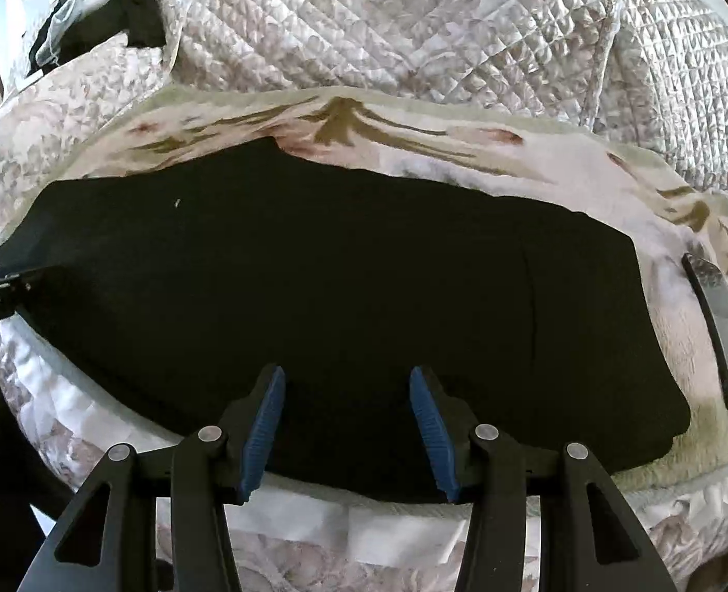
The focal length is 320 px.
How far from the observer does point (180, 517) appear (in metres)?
0.042

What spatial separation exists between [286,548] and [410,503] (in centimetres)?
5.8

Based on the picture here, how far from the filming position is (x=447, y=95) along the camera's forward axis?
16.58 inches

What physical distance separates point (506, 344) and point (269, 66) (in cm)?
56.0

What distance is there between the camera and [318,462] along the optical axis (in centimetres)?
11.1

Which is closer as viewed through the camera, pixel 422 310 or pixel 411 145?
pixel 422 310

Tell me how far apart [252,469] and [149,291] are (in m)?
0.140

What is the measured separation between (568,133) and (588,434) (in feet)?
1.305

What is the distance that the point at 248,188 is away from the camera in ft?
0.680

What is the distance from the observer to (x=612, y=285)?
5.93 inches

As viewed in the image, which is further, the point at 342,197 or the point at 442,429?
the point at 342,197

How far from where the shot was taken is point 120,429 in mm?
122

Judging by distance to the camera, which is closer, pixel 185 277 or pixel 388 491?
pixel 388 491

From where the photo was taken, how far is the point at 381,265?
0.162 meters

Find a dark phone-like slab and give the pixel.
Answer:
(720, 333)

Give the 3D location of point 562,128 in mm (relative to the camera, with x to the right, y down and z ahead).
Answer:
(281, -229, 336)

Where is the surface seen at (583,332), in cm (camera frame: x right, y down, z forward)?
(11.2, 1.9, 13.4)

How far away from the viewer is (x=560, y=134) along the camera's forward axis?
0.328 metres
